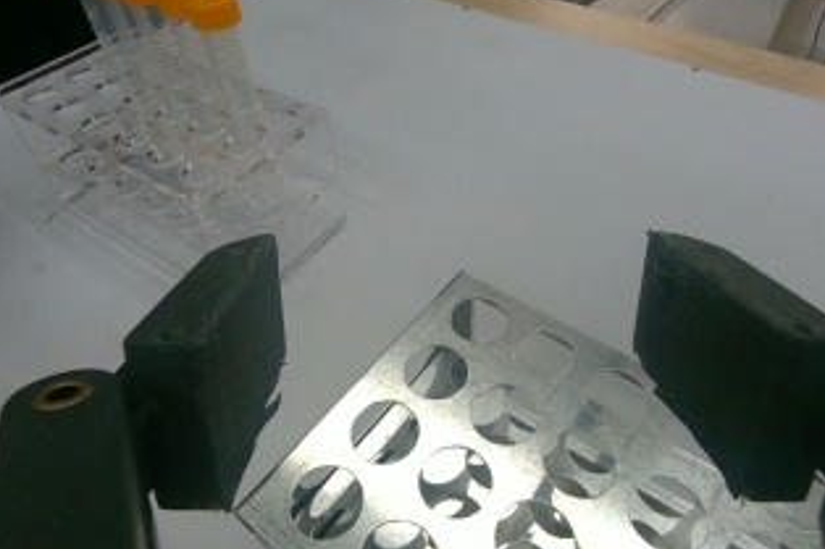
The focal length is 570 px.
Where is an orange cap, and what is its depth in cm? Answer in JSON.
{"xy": [214, 3], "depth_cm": 23.2}
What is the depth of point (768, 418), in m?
0.075
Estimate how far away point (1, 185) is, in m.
0.350
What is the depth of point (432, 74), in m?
0.422
